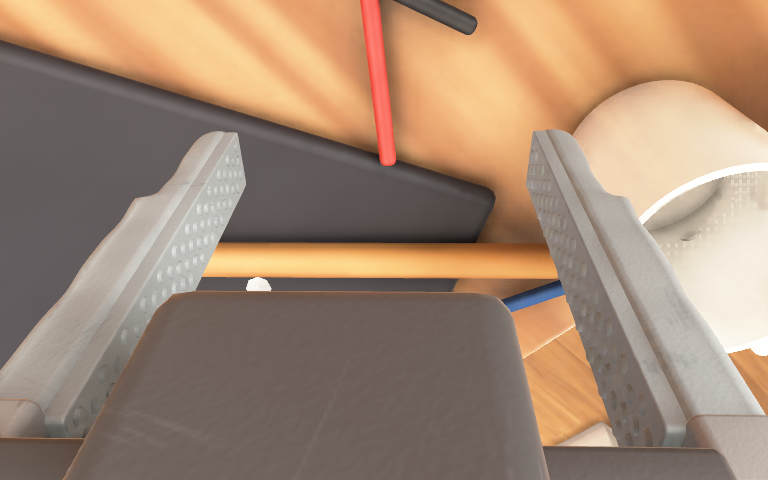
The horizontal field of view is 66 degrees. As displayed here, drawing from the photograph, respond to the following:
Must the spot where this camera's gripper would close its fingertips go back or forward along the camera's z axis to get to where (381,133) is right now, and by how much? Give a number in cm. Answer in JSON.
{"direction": "forward", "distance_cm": 11.5}

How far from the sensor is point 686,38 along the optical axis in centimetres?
26.8

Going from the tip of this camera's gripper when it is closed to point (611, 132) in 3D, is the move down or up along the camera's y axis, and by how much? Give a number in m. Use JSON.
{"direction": "up", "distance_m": 0.024}

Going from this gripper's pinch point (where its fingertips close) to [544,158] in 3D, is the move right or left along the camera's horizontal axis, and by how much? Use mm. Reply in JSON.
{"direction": "right", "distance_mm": 40}

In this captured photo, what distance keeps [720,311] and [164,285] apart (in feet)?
0.793

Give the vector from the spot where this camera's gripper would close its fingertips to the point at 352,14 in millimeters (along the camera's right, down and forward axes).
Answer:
(-14, -79, 100)

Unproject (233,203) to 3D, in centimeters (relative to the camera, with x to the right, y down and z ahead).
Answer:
(-4.0, -1.0, 15.8)

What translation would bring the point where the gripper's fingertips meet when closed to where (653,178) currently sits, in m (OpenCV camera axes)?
(0.099, 0.001, 0.050)

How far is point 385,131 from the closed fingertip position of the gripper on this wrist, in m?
0.117

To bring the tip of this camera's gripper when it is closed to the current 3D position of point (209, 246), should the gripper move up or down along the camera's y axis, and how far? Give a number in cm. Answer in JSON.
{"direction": "down", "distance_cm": 2.5}

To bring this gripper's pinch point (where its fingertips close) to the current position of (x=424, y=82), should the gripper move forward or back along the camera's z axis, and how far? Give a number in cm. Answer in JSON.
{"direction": "forward", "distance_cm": 11.6}

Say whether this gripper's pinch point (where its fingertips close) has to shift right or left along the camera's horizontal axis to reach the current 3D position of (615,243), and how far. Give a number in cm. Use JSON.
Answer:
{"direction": "right", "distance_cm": 4.4}

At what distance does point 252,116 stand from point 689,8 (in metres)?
0.207

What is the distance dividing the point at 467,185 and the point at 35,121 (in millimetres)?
215

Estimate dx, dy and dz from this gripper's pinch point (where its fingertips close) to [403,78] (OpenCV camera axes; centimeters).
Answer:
(0.9, -5.4, 11.6)

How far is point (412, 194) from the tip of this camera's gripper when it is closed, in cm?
13.5

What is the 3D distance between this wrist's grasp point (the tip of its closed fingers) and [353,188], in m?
0.135

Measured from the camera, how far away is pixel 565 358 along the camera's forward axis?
1421 millimetres

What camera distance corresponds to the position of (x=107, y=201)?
12.21 inches

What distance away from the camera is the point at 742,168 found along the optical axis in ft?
0.652
